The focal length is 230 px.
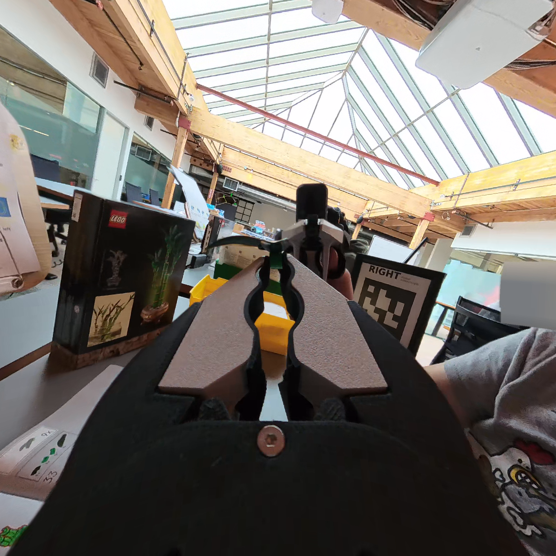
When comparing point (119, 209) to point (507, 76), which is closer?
point (119, 209)

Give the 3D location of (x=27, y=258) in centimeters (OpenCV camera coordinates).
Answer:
(-32.3, -2.6, 30.1)

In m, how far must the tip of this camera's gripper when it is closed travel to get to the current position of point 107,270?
0.324

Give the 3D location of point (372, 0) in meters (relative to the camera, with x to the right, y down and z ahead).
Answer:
(0.734, -2.145, 1.804)

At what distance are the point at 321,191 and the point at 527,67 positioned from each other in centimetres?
307.9

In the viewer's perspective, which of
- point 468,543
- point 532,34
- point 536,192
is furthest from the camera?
point 536,192

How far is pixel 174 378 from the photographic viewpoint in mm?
67

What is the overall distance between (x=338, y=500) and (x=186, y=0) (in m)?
6.541

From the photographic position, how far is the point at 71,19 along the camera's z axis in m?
3.819

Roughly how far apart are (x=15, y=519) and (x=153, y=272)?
0.318m

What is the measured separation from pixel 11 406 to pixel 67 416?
6.2 cm

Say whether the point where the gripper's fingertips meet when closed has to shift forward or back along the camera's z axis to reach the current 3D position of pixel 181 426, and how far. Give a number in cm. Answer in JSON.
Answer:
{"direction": "back", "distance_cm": 9.9}

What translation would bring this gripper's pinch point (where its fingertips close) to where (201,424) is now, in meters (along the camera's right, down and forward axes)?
(-0.017, 0.048, -0.100)

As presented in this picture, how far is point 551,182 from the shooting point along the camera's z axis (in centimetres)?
430.2

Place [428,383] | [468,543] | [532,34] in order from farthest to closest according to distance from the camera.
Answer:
1. [532,34]
2. [428,383]
3. [468,543]

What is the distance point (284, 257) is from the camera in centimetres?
12.8

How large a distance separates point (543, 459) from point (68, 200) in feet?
8.941

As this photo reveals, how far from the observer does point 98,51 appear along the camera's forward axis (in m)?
4.479

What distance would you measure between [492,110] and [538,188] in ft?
5.991

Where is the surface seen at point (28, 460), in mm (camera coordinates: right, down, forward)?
(-242, 177, 226)

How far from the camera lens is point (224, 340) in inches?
3.08

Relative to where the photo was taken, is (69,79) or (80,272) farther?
(69,79)

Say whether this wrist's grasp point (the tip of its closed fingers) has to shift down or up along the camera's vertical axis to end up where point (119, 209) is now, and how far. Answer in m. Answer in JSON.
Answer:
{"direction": "up", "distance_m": 0.085}

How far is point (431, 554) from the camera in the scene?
0.037 m

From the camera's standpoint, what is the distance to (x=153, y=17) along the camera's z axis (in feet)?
12.421

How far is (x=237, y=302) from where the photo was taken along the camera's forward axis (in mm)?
95

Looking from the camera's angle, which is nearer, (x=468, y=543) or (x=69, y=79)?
(x=468, y=543)
